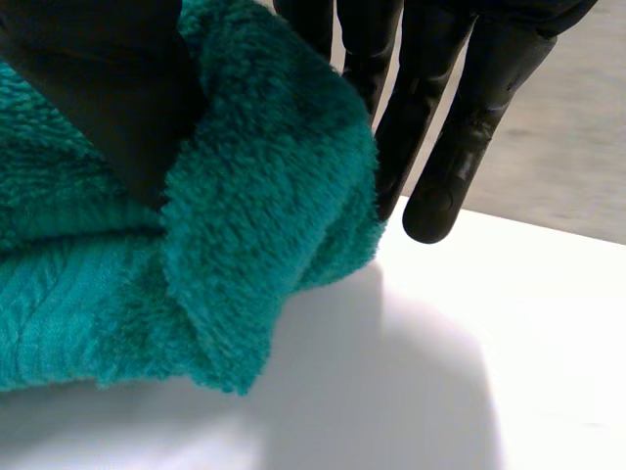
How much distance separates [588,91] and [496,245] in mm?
234

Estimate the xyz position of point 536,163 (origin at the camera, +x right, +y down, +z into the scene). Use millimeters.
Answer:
(283, -86, 477)

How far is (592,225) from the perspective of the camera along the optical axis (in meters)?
0.477

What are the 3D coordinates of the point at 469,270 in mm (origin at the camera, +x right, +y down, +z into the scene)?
(118, 29, 285)

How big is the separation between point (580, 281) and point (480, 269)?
87 millimetres

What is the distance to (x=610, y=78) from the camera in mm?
430

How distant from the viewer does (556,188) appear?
1.568ft

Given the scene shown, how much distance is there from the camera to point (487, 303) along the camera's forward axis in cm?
23.3

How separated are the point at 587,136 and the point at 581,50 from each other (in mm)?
97

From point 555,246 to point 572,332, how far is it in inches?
8.54

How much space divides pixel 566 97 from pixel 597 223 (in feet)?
0.526

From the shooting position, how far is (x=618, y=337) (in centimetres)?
22.4

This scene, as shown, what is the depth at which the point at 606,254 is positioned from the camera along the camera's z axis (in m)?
0.406

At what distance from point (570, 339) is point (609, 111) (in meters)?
0.360

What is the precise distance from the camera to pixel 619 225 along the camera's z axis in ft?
1.536

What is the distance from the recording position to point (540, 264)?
32.8 centimetres

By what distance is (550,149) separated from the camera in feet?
1.535

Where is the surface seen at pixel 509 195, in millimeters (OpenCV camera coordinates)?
(259, -47, 497)
